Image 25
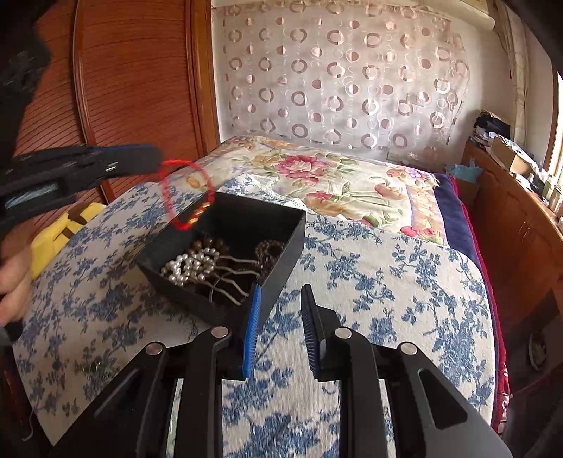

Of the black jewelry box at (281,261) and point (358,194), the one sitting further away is point (358,194).
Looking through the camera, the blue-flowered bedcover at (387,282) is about 8.5 inches away.
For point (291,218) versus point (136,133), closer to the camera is point (291,218).
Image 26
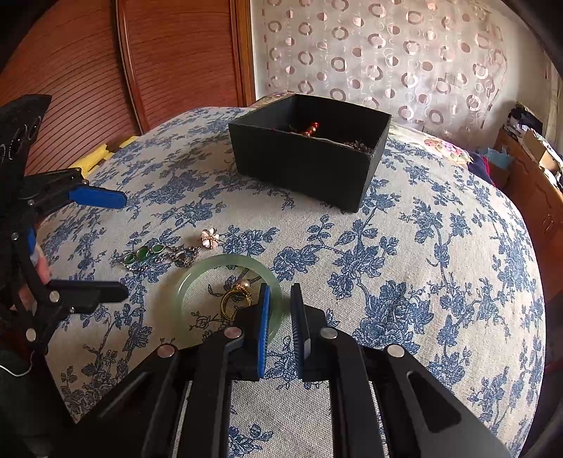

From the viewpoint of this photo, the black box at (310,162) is 6.3 inches away.
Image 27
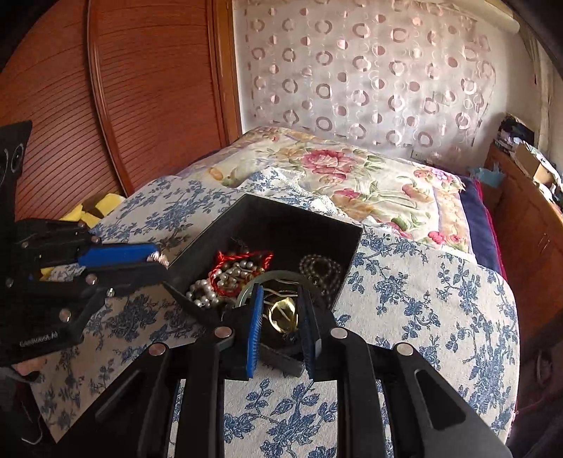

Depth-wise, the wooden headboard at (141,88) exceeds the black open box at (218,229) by 16.2 inches.
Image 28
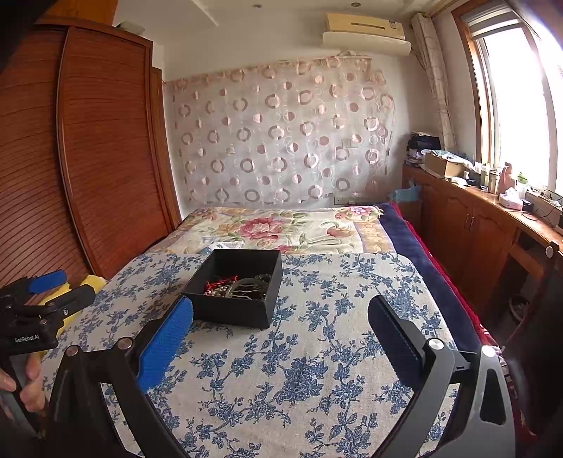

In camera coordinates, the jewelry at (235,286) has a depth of 13.1 inches.
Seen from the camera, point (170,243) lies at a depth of 42.2 inches.
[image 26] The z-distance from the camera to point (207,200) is 7.5 inches.
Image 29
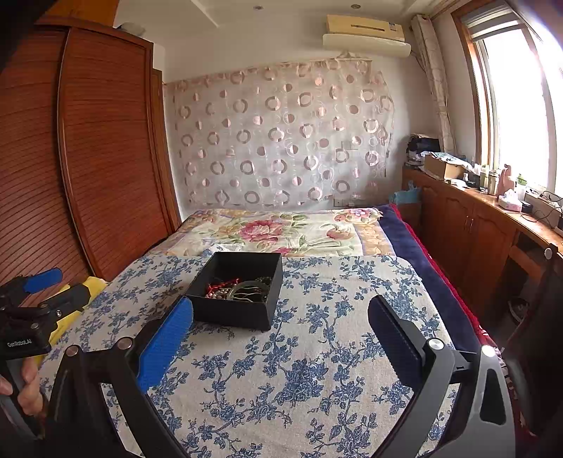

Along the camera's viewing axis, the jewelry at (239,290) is 13.4 inches out.
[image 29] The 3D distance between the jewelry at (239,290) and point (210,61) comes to 95.1 inches.
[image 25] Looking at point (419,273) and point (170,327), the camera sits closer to point (170,327).
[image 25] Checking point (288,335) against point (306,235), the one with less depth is point (288,335).
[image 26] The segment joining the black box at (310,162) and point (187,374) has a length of 6.1 inches.
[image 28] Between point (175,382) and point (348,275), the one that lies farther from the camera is point (348,275).
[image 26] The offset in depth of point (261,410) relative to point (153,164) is -6.3 inches.
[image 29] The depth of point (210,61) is 64.1 inches.
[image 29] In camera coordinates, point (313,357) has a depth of 9.5 inches.
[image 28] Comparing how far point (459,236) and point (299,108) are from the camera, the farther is point (299,108).
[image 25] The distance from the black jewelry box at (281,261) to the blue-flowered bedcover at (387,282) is 5.0 inches.
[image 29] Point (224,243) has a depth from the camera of 46.7 inches.
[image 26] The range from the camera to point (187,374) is 2.5 inches.
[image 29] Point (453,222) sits 45.6 inches from the camera.
